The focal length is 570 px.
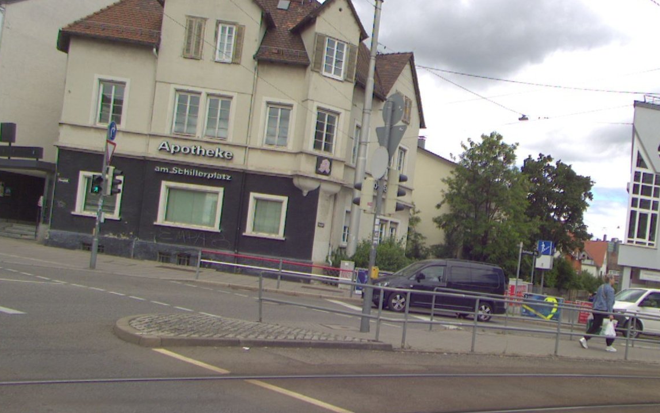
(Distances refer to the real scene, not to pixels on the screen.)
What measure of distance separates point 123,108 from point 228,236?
6.89 meters

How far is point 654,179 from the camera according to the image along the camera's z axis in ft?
83.0

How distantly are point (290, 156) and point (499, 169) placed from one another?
15960 mm

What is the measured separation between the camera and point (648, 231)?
25.2 metres

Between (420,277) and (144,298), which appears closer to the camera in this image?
(144,298)

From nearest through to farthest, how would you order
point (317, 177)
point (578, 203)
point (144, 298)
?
point (144, 298), point (317, 177), point (578, 203)

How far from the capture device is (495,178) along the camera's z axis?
3559 cm

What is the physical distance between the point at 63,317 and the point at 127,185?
18.1 metres

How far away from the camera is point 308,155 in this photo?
24.8 metres

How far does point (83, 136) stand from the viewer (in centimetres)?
2600

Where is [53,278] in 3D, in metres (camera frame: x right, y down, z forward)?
(-6.33, 1.64, 14.12)

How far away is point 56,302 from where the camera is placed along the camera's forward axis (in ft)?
32.1

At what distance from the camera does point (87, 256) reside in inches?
921

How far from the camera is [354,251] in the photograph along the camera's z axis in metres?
25.4

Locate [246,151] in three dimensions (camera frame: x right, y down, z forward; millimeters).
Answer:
(-3466, -2235, 25271)

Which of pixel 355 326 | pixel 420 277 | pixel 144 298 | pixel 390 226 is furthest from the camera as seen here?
pixel 390 226

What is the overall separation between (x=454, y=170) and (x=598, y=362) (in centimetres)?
3148

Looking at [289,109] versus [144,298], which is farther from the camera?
[289,109]

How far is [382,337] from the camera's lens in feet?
32.1

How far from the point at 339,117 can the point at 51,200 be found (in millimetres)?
12784

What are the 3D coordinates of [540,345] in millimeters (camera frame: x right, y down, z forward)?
(4334, 2756, 11134)

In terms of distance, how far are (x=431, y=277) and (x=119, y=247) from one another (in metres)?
13.8

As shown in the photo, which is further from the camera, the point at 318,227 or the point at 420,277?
the point at 318,227
